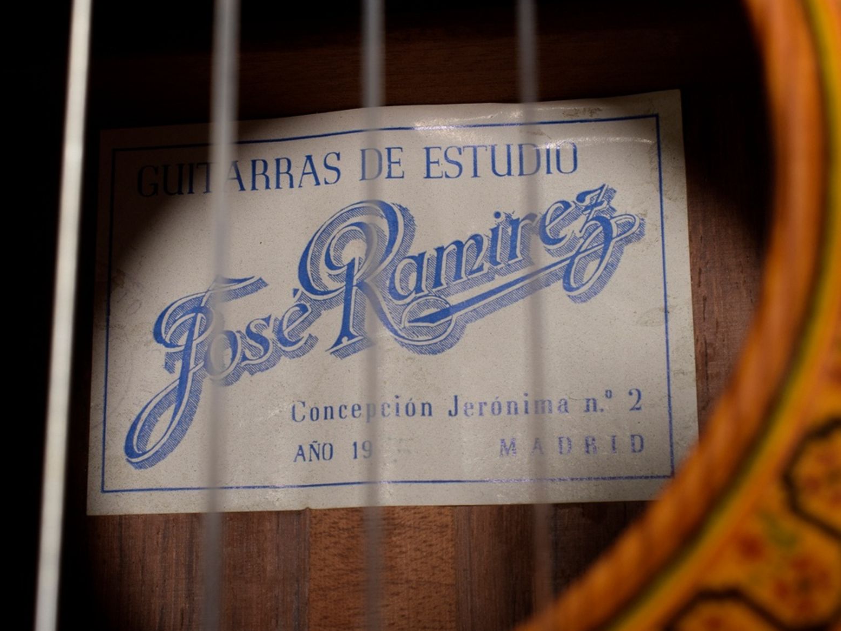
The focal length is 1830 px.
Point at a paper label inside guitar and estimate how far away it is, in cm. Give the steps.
Pixel: (393, 308)
Endpoints: (97, 342), (689, 279)
Apparent size = √((689 - 97)² + (342 - 279)²) = 595 px
Physical size ≈ 8.2 cm
Distance from the camera = focal length · physical size / apparent size = 1830 · 8.2 / 595 = 25.2 cm
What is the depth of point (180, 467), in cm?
25.3
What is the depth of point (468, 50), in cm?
24.7
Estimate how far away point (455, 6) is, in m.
0.249
